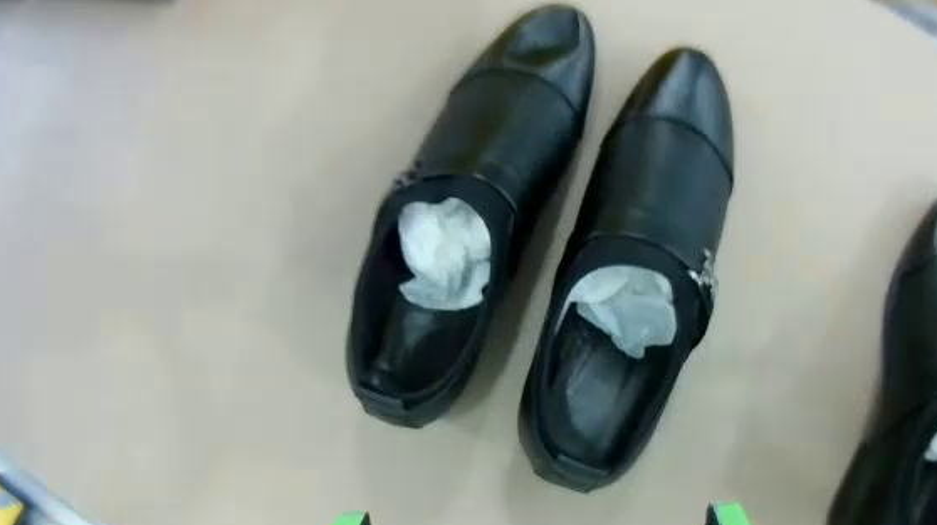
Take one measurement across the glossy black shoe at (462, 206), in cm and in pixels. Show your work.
True size: about 7.2 cm
Edges: (399, 177), (527, 236)
Apparent size = sqrt((527 - 399)^2 + (236 - 177)^2) = 141 px
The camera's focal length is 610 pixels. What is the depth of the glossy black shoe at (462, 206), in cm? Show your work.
Distance from the camera = focal length * true size / apparent size = 610 * 7.2 / 141 = 31.1 cm
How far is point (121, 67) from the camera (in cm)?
38.3
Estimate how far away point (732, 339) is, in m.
0.37
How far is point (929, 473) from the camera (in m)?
0.33
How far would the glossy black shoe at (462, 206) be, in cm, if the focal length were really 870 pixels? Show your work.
Distance from the camera = focal length * true size / apparent size = 870 * 7.2 / 141 = 44.4 cm
